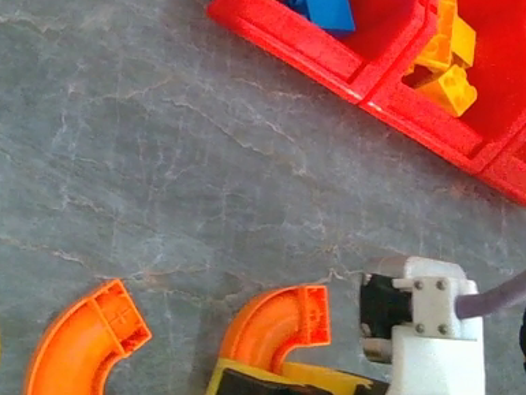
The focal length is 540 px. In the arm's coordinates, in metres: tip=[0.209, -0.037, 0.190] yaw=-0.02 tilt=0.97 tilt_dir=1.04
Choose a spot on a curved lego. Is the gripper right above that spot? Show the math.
Curved lego: at (287, 319)
Going straight down, the gripper lands at: (22, 321)
Offset right in the picture ≈ 0.132 m
Offset up in the picture ≈ 0.000 m
Picture right, in the arm's axes = (cos(yaw), sin(yaw)) = (cos(-0.02), sin(-0.02)) = (1.000, -0.020)
Picture up, in the arm's axes = (-sin(yaw), cos(yaw)) = (0.020, 1.000)
Move = offset right × picture right + offset up × picture up = 0.132 × (1.000, -0.020) + 0.000 × (0.020, 1.000) = (0.132, -0.003) m
New position = tip + move = (0.209, -0.037) + (0.132, -0.003) = (0.341, -0.040) m
Distance to move = √(0.132² + (-0.003)²) = 0.132 m
Lined up (within 0.02 m)? 0.132 ≥ 0.02, so no
